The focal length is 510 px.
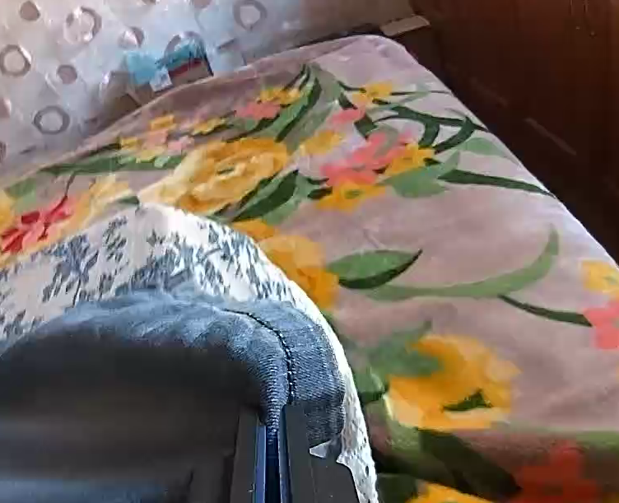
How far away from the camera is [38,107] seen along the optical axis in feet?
5.999

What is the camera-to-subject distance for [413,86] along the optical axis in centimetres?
110.7

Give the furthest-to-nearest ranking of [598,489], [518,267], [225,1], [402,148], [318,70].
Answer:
[225,1] > [318,70] > [402,148] > [518,267] > [598,489]

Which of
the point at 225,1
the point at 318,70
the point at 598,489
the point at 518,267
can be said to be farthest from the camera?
the point at 225,1

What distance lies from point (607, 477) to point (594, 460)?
0.062ft

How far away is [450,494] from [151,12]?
1908mm

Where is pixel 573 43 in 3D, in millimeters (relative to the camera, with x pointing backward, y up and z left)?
(-1026, 483, -613)

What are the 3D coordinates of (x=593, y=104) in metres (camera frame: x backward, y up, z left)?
(-1.055, 0.347, -0.663)

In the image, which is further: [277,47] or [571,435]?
[277,47]

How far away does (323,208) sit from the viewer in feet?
2.646

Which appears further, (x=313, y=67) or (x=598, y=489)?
(x=313, y=67)

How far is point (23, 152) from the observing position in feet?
6.197

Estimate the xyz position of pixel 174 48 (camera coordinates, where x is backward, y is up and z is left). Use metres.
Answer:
(-1.854, 0.789, 0.505)

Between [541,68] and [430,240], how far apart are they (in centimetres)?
81.6

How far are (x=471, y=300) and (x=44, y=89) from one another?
1876 mm

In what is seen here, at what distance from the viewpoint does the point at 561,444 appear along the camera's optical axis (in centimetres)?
38.7

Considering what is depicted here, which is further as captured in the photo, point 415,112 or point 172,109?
point 172,109

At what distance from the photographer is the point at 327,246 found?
2.384 ft

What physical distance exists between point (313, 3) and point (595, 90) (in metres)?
1.205

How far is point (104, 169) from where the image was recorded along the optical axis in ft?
3.929

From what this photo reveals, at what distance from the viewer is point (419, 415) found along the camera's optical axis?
476 mm

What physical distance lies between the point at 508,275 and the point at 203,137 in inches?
32.38

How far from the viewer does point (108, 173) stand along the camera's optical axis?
1.169 meters
